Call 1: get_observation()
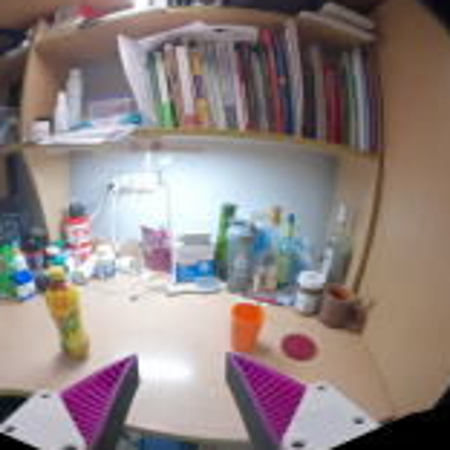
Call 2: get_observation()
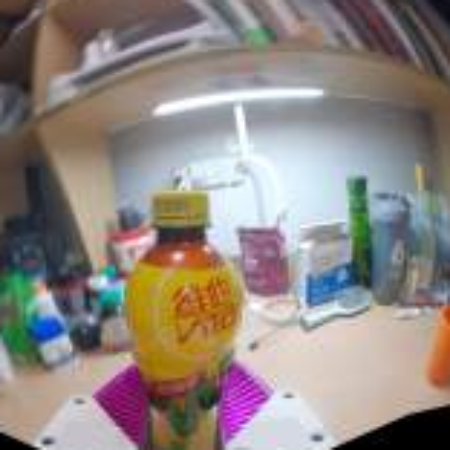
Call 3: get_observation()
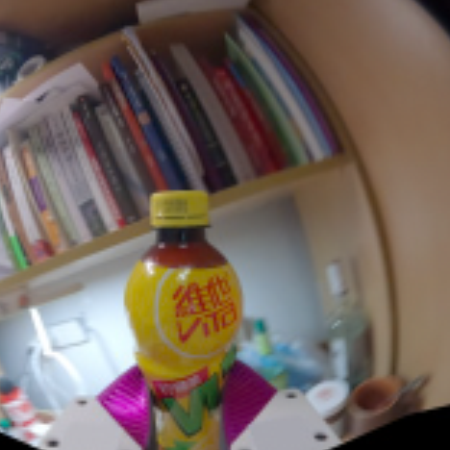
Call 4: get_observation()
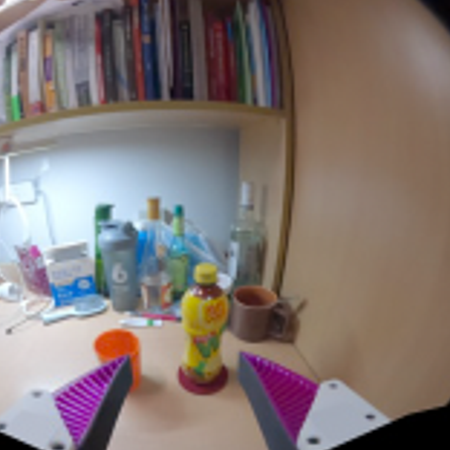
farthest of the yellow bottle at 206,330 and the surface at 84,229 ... The surface at 84,229.
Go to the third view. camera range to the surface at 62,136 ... 0.338 meters.
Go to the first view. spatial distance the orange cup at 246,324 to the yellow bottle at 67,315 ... 0.358 meters.
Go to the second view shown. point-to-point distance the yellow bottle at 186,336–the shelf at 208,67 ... 0.386 meters.
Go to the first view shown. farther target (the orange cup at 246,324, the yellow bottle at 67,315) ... The orange cup.
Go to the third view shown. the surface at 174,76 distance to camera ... 0.365 meters.
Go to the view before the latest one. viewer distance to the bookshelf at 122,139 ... 0.348 meters.
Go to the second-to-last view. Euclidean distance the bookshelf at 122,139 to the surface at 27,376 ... 0.821 meters.
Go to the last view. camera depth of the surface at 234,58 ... 0.449 meters.
